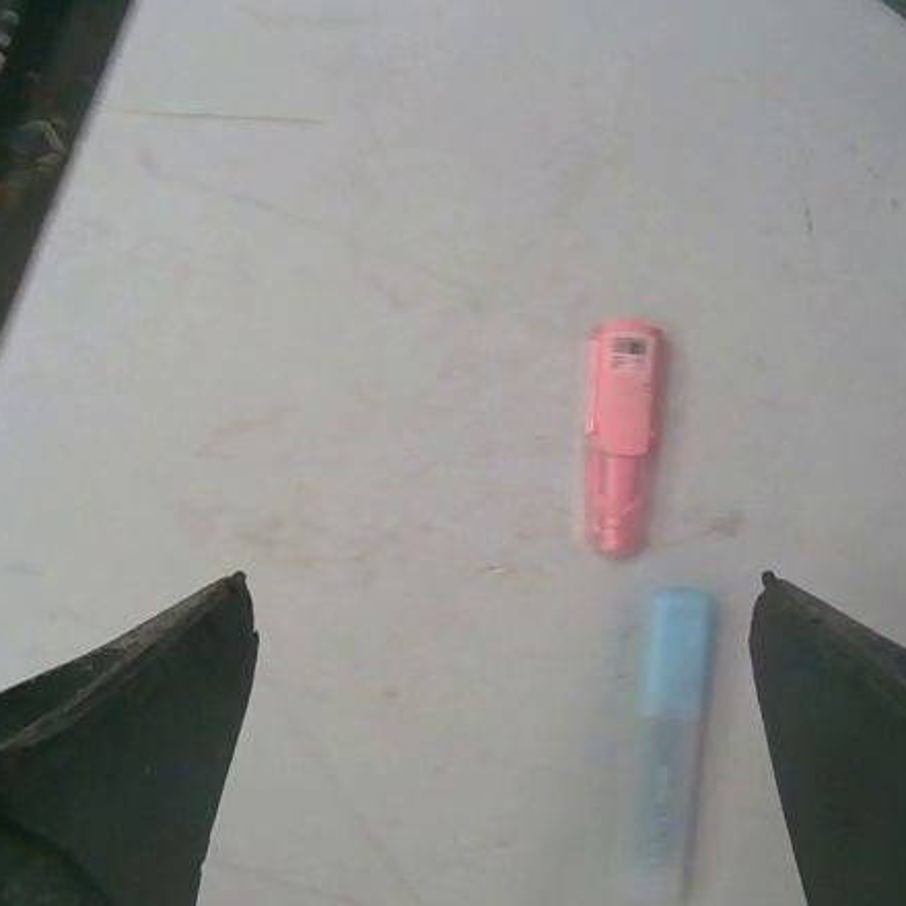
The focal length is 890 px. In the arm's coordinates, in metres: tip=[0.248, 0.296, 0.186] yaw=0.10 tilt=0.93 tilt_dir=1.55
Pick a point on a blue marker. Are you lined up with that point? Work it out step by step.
Blue marker: at (680, 612)
Going straight down, the gripper lands at: (427, 553)
Gap right in the picture ≈ 0.089 m
Gap up in the picture ≈ -0.021 m
Picture right, in the arm's axes = (cos(yaw), sin(yaw)) = (cos(0.10), sin(0.10)) = (0.995, 0.100)
Picture up, in the arm's axes = (-sin(yaw), cos(yaw)) = (-0.100, 0.995)
Move = gap right * picture right + gap up * picture up = 0.089 * (0.995, 0.100) + (-0.021) * (-0.100, 0.995) = (0.091, -0.012) m
New position = tip + move = (0.248, 0.296) + (0.091, -0.012) = (0.339, 0.284) m
Distance to move = sqrt(0.091^2 + (-0.012)^2) = 0.092 m
Lined up (within 0.02 m)? 0.092 >= 0.02, so no
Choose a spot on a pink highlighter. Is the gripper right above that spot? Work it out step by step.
Pink highlighter: at (626, 344)
Going straight down, the gripper lands at: (427, 553)
Gap right in the picture ≈ 0.071 m
Gap up in the picture ≈ 0.074 m
Picture right, in the arm's axes = (cos(yaw), sin(yaw)) = (cos(0.10), sin(0.10)) = (0.995, 0.100)
Picture up, in the arm's axes = (-sin(yaw), cos(yaw)) = (-0.100, 0.995)
Move = gap right * picture right + gap up * picture up = 0.071 * (0.995, 0.100) + 0.074 * (-0.100, 0.995) = (0.063, 0.081) m
New position = tip + move = (0.248, 0.296) + (0.063, 0.081) = (0.311, 0.377) m
Distance to move = sqrt(0.063^2 + 0.081^2) = 0.103 m
Lined up (within 0.02 m)? 0.103 >= 0.02, so no
